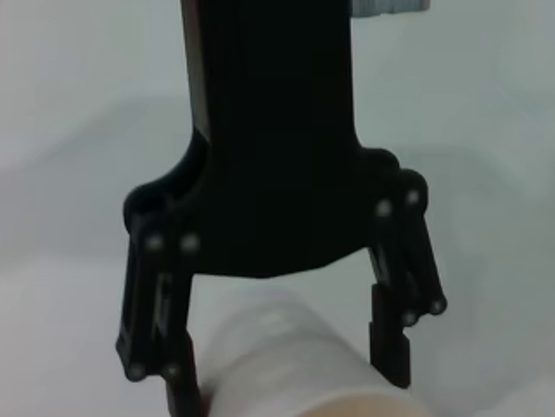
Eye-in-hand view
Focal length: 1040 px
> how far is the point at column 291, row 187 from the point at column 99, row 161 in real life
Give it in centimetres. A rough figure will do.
about 27 centimetres
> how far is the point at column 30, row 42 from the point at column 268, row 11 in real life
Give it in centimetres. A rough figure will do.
about 41 centimetres
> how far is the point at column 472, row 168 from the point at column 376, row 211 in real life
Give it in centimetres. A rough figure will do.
about 20 centimetres
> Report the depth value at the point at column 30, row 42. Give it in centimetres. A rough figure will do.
about 65 centimetres
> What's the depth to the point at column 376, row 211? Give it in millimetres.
about 300 millimetres
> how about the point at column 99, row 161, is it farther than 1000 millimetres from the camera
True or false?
false
